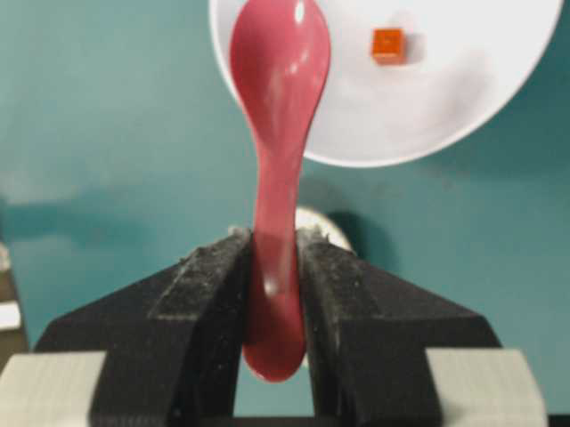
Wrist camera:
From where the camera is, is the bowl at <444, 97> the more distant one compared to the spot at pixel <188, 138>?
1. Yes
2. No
2
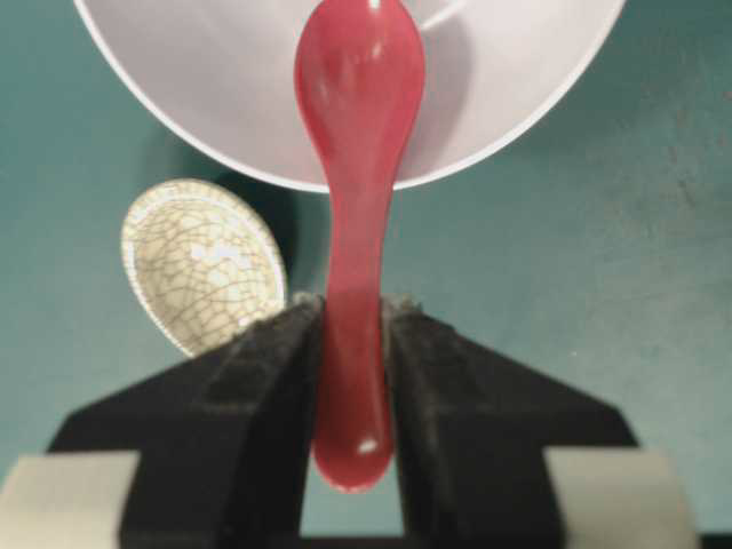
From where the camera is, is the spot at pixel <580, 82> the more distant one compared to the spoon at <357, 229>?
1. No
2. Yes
2
